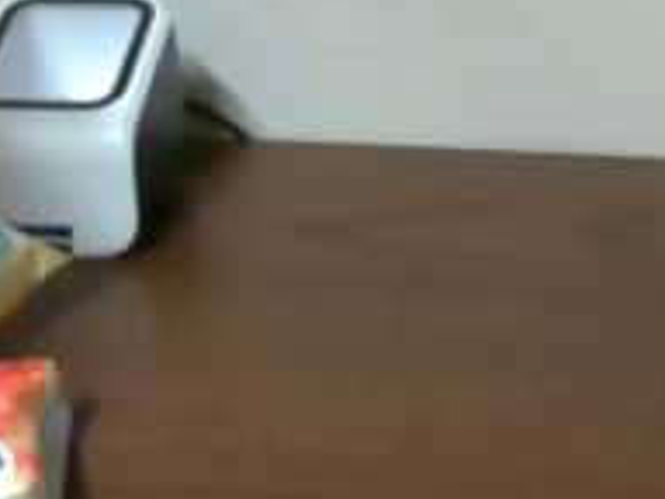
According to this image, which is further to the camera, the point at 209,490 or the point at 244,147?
the point at 244,147

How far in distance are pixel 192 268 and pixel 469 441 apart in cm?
17.5

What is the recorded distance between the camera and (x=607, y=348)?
0.433 metres

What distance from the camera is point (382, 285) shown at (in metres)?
0.488

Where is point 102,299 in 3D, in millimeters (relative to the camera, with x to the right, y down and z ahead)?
(-94, 22, 495)

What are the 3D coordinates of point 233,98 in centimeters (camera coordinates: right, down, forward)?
(-5.0, -8.1, 63.5)

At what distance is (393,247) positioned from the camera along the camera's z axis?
520 millimetres

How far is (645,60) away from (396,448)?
0.284 metres

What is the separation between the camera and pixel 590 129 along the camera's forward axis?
594 mm

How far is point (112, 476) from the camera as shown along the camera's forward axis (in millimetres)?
388

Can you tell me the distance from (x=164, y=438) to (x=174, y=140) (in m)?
0.218

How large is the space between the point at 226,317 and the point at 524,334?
122mm

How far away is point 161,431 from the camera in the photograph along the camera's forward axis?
408mm

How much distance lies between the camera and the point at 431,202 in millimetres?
559

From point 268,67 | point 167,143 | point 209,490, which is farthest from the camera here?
point 268,67

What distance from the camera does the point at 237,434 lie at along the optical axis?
40.2cm

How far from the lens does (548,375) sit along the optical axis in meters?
0.419

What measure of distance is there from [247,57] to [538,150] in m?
0.162

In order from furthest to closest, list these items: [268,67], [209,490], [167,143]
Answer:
[268,67] > [167,143] > [209,490]

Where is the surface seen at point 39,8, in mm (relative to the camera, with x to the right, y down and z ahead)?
(-133, -112, 567)

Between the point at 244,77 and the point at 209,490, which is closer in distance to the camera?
the point at 209,490

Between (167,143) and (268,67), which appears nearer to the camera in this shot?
(167,143)

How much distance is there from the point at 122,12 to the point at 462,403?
26.6 centimetres
